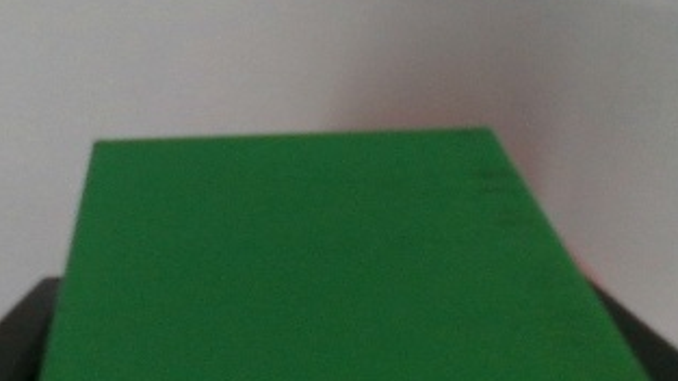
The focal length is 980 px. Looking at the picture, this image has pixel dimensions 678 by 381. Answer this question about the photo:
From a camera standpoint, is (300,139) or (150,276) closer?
(150,276)

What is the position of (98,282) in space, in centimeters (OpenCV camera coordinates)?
(-2.5, 0.9, 9.9)

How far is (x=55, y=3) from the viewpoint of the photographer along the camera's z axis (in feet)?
0.598

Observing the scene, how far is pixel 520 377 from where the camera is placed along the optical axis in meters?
0.089

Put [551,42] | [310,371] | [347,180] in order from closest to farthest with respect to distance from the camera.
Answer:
[310,371] < [347,180] < [551,42]

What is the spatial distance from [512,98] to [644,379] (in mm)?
109

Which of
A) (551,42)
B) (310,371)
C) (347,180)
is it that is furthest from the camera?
(551,42)

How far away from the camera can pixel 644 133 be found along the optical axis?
0.200 m

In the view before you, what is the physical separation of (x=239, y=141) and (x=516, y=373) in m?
0.051

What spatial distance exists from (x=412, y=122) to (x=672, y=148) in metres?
0.052

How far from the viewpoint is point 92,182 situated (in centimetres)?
12.2

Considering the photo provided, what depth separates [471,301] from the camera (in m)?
0.096

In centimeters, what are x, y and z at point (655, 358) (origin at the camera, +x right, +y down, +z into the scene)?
(2.9, 1.6, 9.6)

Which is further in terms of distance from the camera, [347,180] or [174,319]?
[347,180]

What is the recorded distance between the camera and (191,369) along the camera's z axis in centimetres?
8.6

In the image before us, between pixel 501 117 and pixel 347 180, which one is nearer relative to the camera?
pixel 347 180

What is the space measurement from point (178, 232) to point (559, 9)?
11.2cm

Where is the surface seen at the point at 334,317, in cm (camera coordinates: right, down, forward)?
(0.0, 1.2, 9.2)

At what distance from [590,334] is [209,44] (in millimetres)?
109

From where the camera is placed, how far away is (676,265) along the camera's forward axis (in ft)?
0.677

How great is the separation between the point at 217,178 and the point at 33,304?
0.026 metres

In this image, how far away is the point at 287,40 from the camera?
188mm

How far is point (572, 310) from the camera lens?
4.10 inches
